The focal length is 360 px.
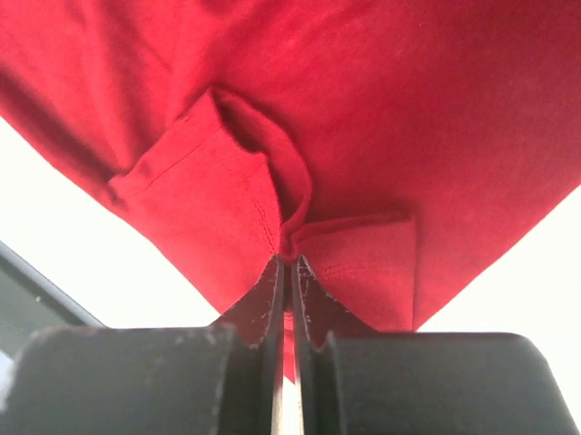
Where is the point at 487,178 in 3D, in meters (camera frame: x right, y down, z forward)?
(0.081, -0.018, 0.145)

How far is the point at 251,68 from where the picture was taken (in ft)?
0.518

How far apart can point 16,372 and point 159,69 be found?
178mm

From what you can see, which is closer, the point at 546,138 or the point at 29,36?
the point at 546,138

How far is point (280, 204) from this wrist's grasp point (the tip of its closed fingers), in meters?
0.038

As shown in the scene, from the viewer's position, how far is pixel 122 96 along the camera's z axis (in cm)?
18.4

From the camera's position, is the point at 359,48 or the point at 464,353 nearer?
the point at 464,353

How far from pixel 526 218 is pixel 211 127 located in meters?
0.145

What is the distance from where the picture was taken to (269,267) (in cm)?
12.7

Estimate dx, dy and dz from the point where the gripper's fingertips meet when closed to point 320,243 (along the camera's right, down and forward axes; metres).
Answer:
(0.015, -0.008, 0.012)

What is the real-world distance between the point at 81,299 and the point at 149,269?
95mm

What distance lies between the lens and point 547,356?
0.172 m

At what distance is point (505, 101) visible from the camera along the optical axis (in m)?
0.132

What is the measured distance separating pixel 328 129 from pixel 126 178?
0.116 meters

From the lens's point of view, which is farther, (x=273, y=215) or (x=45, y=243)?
(x=45, y=243)

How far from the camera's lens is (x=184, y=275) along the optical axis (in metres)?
0.223

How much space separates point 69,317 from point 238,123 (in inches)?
10.28

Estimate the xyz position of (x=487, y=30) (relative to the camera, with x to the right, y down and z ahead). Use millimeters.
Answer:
(70, -69, 125)

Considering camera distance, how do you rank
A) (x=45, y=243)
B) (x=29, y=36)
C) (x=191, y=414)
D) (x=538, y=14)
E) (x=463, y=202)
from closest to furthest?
1. (x=191, y=414)
2. (x=538, y=14)
3. (x=463, y=202)
4. (x=29, y=36)
5. (x=45, y=243)

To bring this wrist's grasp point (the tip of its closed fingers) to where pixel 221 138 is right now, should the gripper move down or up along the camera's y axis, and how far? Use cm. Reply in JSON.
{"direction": "up", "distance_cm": 5.8}

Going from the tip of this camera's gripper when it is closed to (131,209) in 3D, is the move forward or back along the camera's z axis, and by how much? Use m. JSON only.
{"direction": "forward", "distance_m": 0.058}

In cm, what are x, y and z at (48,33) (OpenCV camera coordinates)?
(-13.2, -10.3, 19.1)

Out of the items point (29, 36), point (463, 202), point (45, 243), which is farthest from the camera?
point (45, 243)

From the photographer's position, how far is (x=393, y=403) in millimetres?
30

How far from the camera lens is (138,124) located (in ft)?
0.623

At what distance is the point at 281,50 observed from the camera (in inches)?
5.99
